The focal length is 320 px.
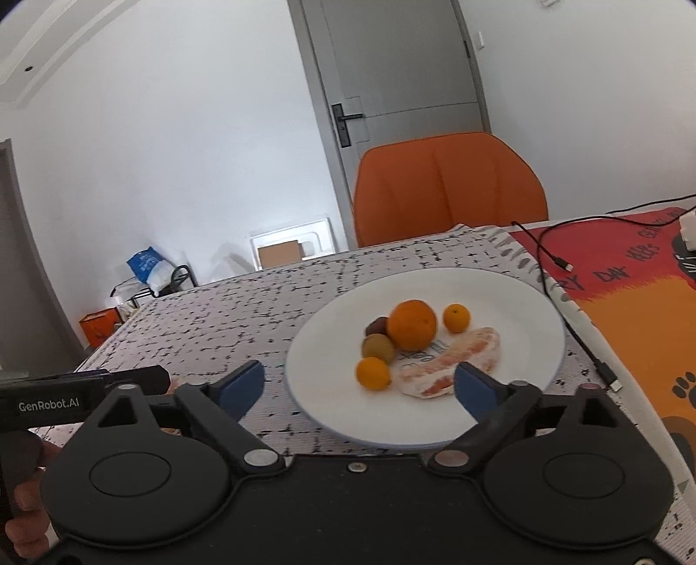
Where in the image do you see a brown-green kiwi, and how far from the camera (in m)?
[377,348], 0.243 m

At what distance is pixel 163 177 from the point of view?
1.617 meters

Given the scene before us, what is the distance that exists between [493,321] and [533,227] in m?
0.306

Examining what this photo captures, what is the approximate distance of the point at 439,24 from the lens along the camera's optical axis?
4.068 feet

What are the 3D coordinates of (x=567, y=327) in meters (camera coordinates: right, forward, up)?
(0.169, 0.221, -0.032)

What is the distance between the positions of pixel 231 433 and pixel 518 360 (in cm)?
20.4

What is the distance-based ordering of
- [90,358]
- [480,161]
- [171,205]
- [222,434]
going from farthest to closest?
[171,205]
[480,161]
[90,358]
[222,434]

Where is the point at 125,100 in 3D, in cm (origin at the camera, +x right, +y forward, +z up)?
(-144.9, 138.0, 116.6)

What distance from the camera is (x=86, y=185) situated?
1591 mm

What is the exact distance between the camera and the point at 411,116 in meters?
1.472

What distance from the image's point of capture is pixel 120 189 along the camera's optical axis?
163.0 cm

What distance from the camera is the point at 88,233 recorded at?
5.703ft

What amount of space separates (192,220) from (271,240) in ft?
1.722

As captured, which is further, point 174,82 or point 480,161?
point 174,82

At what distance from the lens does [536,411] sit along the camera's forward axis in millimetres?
74

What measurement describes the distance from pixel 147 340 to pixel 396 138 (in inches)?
58.53

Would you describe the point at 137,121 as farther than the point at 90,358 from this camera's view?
Yes

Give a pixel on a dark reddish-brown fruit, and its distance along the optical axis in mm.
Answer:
(376, 326), 271 mm

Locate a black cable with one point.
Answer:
(563, 264)

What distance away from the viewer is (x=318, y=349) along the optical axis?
260mm
